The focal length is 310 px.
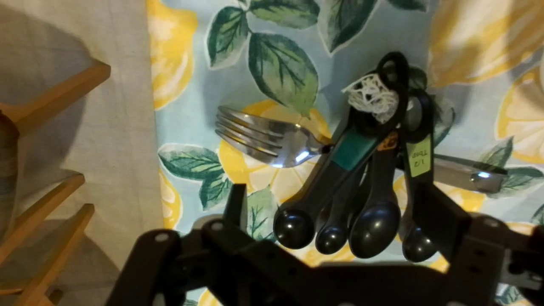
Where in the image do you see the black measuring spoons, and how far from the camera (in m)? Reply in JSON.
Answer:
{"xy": [380, 180], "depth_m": 0.200}

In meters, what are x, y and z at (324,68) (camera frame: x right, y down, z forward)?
(0.029, -0.050, 0.179)

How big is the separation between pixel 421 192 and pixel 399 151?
5.0cm

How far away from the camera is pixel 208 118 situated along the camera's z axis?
19.2cm

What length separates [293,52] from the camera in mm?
175

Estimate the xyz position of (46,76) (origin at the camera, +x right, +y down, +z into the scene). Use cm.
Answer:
(-67.5, -23.4, 92.5)

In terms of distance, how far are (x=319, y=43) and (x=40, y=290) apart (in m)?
1.078

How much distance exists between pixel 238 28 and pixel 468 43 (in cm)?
12.7

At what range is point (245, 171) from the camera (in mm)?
211

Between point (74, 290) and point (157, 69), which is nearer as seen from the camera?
point (157, 69)

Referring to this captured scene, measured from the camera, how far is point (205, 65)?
0.177 meters

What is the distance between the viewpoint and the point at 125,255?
1279 millimetres

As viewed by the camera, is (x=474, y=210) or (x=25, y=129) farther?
(x=25, y=129)

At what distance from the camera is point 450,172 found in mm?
208

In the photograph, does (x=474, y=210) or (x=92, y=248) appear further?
(x=92, y=248)

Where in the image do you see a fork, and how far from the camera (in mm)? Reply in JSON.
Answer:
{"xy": [293, 145], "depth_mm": 189}

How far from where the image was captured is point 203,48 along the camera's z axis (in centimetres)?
17.2

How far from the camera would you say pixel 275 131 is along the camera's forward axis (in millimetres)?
184

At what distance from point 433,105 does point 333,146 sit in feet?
0.216
